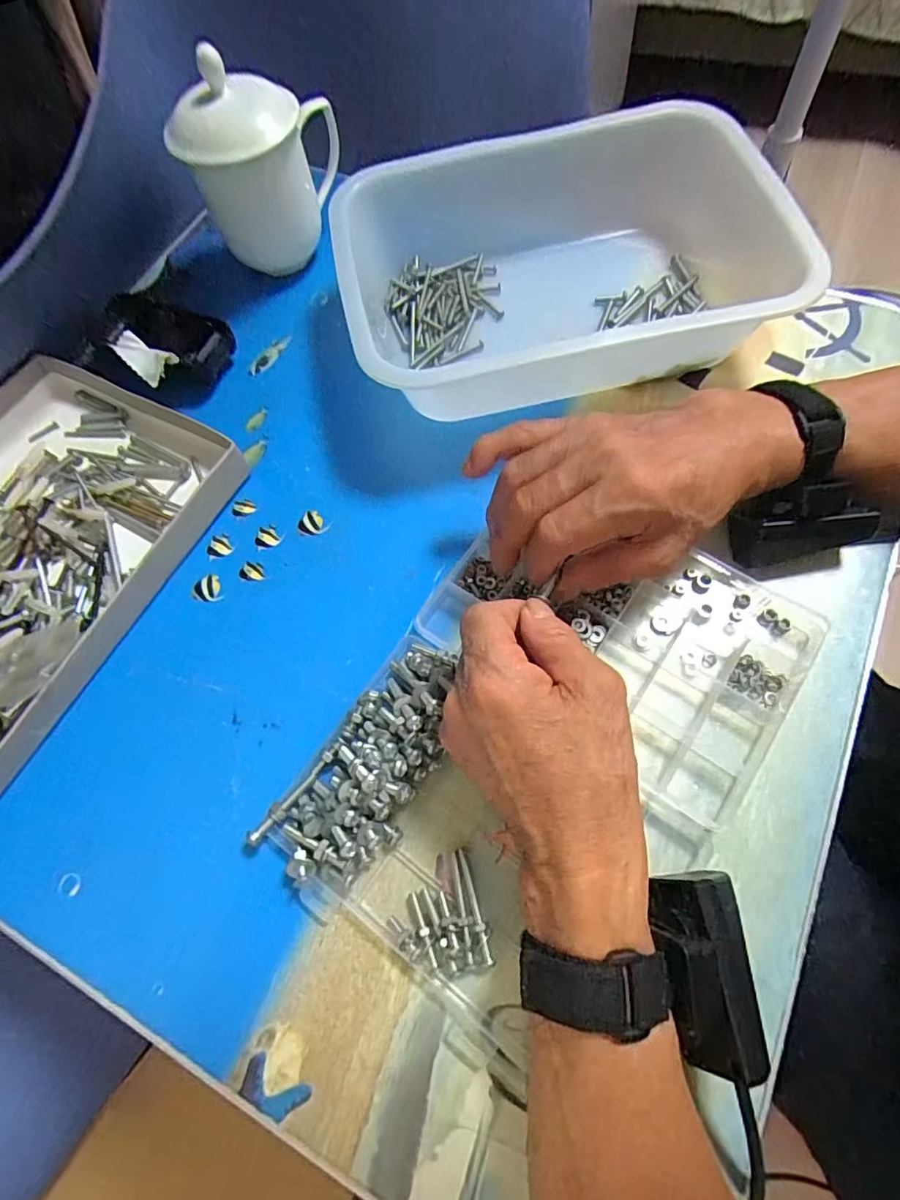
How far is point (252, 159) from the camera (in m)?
0.371
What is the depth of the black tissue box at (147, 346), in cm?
41.2
